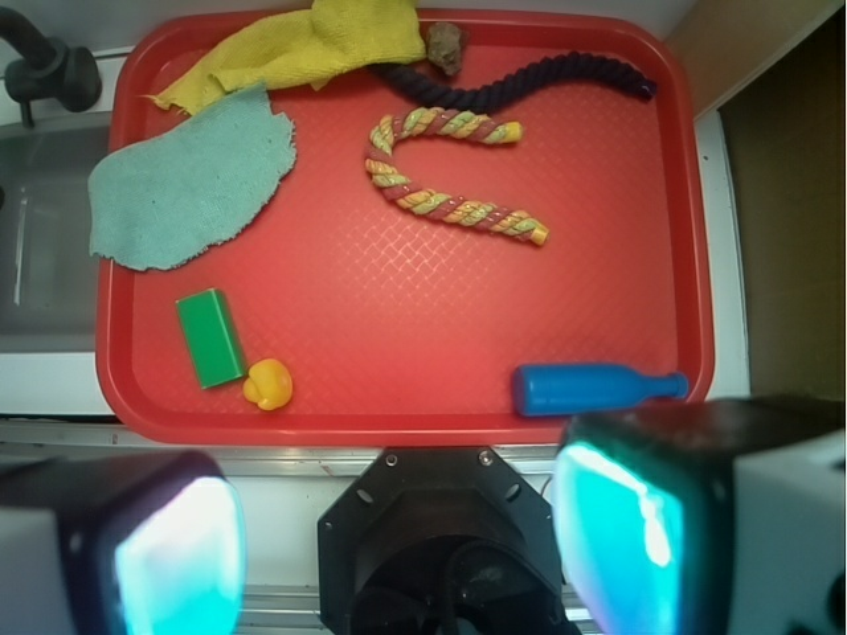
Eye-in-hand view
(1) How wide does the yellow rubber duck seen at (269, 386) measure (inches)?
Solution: 1.2 in
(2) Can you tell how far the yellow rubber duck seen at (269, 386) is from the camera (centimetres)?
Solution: 27.7 cm
